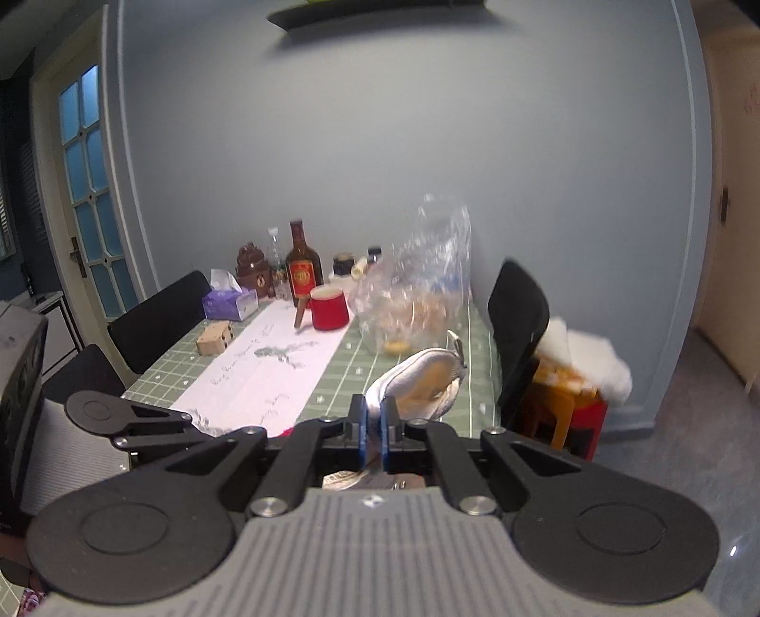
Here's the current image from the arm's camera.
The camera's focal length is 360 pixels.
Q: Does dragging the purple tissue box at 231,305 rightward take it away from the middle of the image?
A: No.
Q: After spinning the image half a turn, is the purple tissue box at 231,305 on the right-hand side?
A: Yes.
